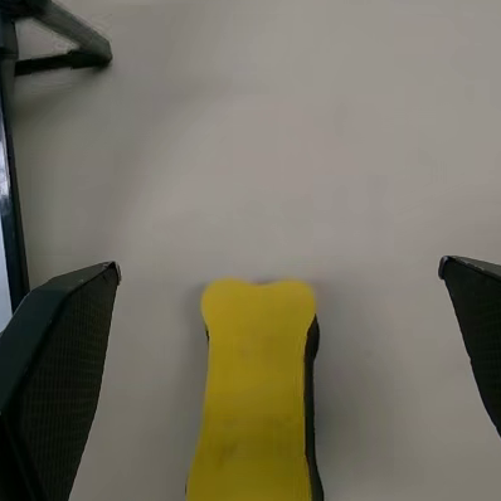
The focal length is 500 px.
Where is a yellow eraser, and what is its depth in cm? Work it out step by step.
Pixel: (252, 405)
Edge pixels: (203, 404), (312, 404)
Apparent size = 312 - 203 = 109 px
True size ~ 3.3 cm
Distance = focal length * true size / apparent size = 500 * 3.3 / 109 = 15.1 cm
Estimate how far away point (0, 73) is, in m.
0.16
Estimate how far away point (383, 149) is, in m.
0.19
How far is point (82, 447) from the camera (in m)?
0.08
